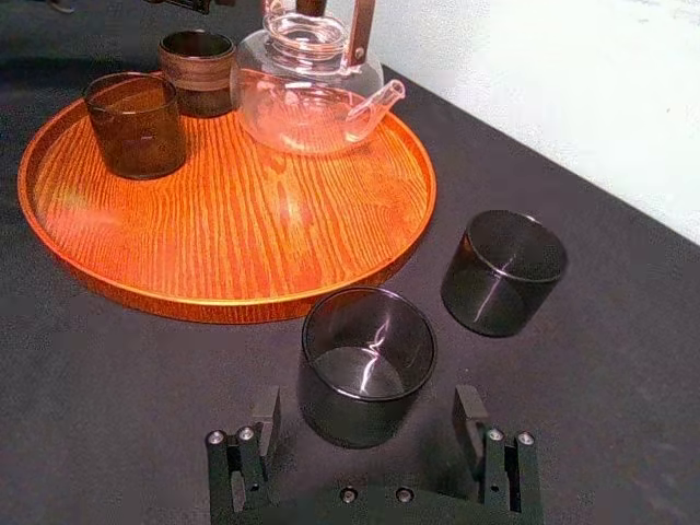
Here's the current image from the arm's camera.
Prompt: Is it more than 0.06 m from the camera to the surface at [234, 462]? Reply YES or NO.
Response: YES

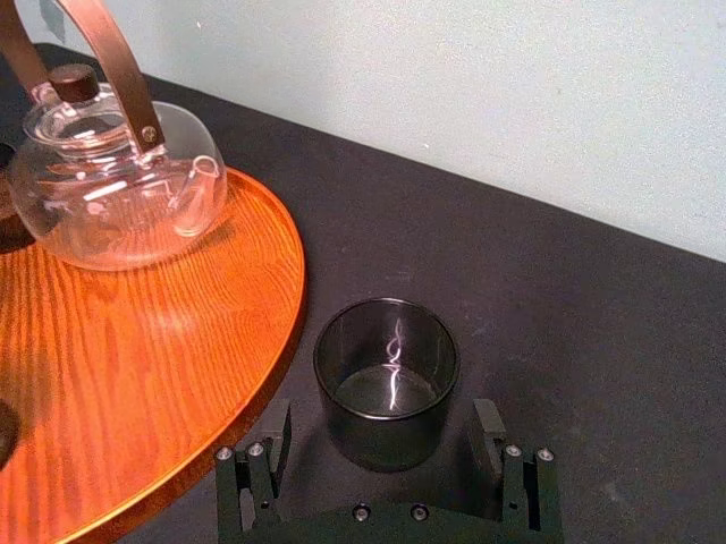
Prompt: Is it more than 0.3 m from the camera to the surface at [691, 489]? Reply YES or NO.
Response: NO

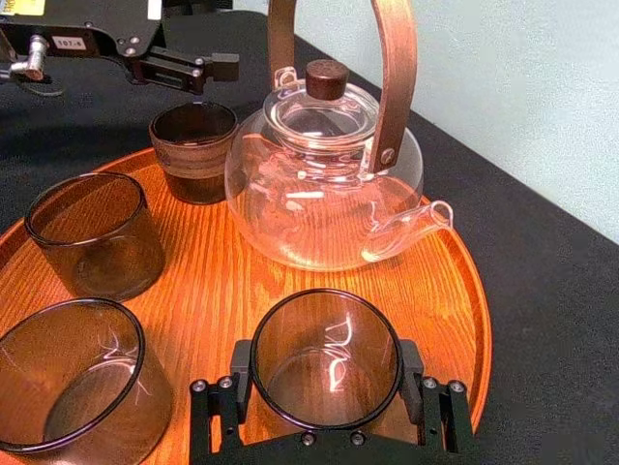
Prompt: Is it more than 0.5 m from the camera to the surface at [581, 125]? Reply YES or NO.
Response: NO

